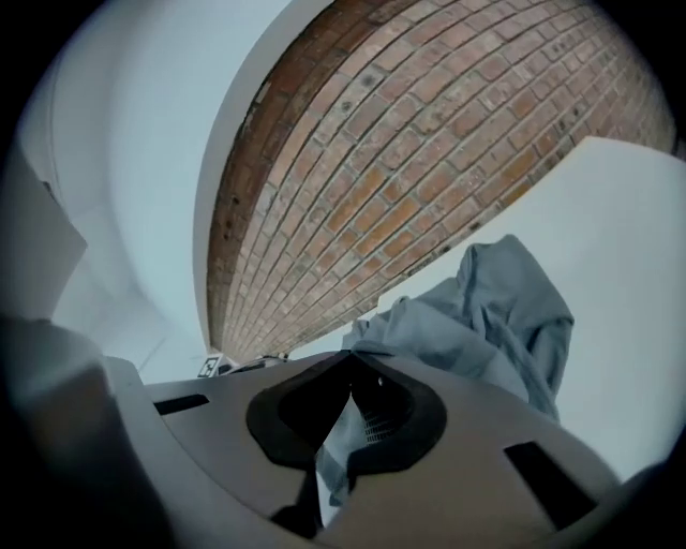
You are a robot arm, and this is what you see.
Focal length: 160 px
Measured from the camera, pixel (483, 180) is 0.315 m away.
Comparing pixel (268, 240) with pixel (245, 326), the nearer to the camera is pixel (268, 240).
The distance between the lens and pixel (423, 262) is 0.487 m.
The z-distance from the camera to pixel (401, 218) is 0.427 m.
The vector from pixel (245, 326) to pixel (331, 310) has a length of 0.805 m.
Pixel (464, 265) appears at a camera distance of 0.267 m.
